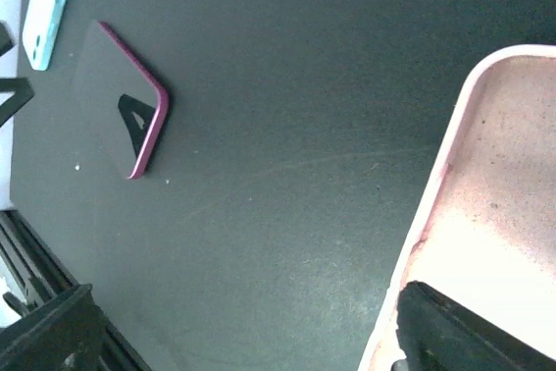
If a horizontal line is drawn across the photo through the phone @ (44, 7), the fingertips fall below it.
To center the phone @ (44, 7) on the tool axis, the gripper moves 21.7 centimetres to the left and 5.0 centimetres up.
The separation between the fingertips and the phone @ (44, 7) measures 42.8 centimetres.
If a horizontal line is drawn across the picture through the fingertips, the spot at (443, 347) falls below it.
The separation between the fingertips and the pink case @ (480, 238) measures 8.0 centimetres.
